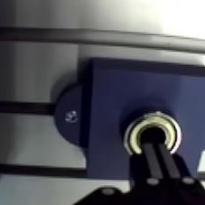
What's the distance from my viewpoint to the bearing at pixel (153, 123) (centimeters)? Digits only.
20
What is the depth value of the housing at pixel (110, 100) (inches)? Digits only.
8
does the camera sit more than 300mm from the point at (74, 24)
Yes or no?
no
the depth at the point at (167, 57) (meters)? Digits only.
0.22
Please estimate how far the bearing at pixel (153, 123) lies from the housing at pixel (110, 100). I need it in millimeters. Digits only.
28
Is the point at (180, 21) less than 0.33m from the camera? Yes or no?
yes
